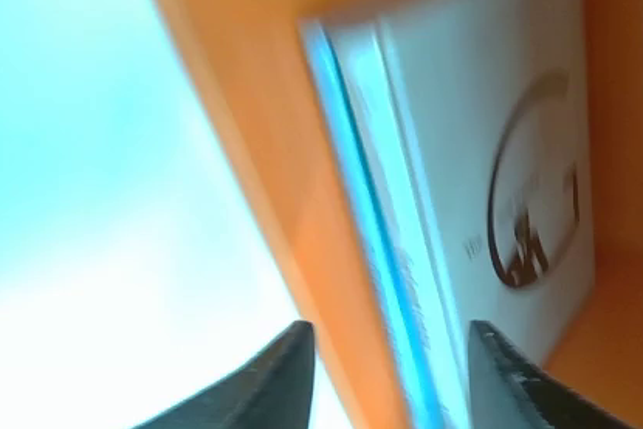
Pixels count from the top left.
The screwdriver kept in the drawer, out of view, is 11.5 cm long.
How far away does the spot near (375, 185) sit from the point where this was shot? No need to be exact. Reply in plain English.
23 centimetres, roughly.

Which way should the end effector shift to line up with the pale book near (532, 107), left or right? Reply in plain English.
Right, no doubt.

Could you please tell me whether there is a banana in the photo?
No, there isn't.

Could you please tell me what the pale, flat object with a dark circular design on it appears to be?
It appears to be a book, seen at an angle.

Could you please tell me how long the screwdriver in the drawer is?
The screwdriver is 11.5 cm long.

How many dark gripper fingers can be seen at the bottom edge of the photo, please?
Two fingers.

